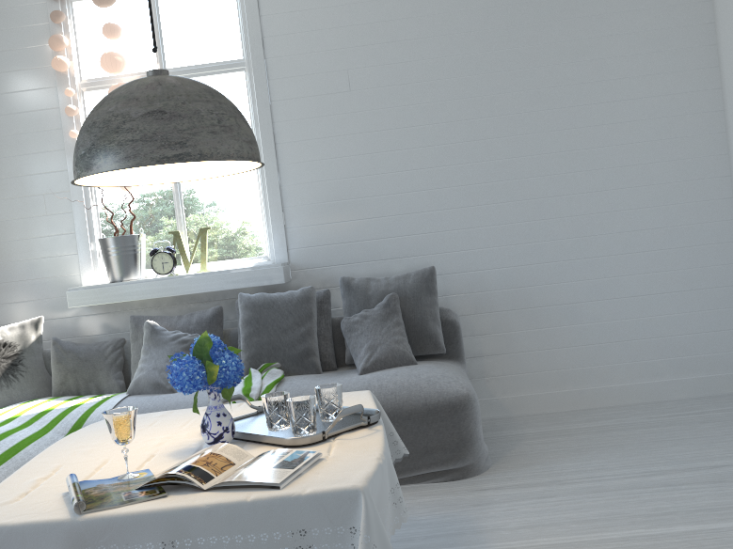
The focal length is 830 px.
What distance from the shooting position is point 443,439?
4417 mm

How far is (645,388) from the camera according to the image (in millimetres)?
5714

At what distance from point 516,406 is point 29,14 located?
14.3 feet

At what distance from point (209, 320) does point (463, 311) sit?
1726 millimetres

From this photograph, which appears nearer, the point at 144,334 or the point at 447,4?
the point at 144,334

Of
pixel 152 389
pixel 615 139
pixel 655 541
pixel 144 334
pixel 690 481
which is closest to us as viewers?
pixel 655 541

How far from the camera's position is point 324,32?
573 cm

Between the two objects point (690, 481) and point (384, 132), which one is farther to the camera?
point (384, 132)

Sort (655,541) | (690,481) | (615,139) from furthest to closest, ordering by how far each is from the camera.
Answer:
(615,139) → (690,481) → (655,541)

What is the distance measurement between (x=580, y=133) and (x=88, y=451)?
405 cm

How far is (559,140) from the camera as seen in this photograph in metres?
5.69

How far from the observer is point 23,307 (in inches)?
233

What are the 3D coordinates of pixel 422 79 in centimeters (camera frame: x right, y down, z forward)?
(39, -134, 571)

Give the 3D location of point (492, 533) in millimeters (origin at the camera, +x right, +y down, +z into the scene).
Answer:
(539, 1108, 3591)

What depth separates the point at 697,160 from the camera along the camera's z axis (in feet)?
18.5

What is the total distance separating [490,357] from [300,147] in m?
1.96

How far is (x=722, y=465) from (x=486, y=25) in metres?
3.19

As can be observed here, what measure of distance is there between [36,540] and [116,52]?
4.34 meters

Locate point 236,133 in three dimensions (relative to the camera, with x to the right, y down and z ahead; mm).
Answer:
(-390, -425, 2495)

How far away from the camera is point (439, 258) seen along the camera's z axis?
5762mm

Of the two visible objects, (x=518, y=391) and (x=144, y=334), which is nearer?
(x=144, y=334)

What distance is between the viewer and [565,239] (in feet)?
18.8

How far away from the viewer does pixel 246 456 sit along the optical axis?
2412 mm
